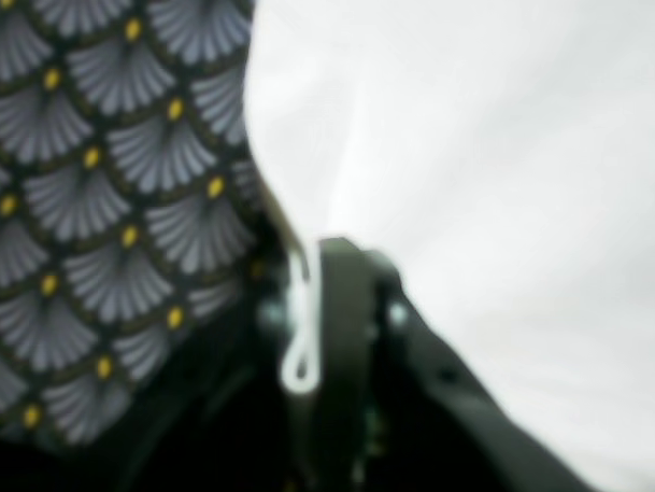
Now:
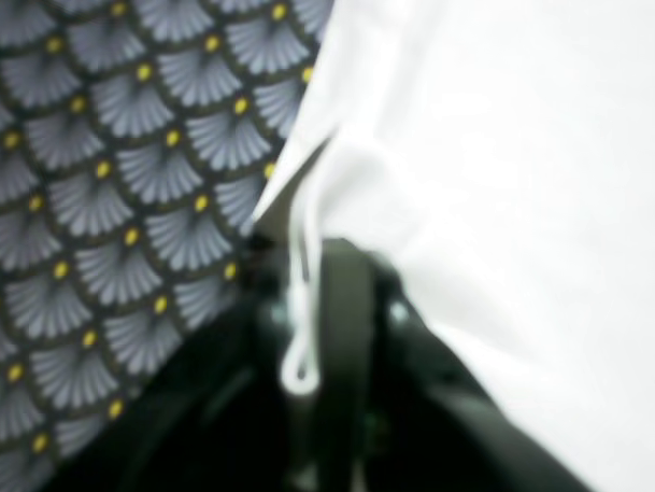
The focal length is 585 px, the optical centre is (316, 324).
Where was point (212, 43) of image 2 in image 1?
out of view
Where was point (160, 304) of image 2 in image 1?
[133, 23]
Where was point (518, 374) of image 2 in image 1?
[589, 58]
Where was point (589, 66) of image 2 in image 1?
out of view
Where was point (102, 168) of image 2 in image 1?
out of view
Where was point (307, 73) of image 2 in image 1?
out of view
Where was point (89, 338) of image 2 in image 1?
[52, 74]
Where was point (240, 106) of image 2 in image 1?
out of view
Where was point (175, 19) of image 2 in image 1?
out of view
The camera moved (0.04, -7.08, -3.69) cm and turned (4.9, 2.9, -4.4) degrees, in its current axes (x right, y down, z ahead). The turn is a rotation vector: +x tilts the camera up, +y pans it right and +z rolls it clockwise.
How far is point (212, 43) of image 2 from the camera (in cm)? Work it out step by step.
Match in image 1: out of view, so can't triangulate
Estimated depth ≈ 22.4 cm
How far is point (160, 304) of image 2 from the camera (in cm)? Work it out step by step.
Match in image 1: (133, 23)
Lens distortion: small
Corrected for the turn = (133, 23) rotated by (-4.9, -2.9, 4.4) degrees = (129, 66)
Shift in y = 66 - 304 = -238 px
Pixels from centre = 66 - 324 = -258 px
Depth = (focal length * move down - pixels from centre * move ahead) / shift = (585 * (-7.08) - (-258) * (-3.69)) / (-238) = (-4141.8 - 952.02) / (-238) = -5093.82 / (-238) = 21.4 cm
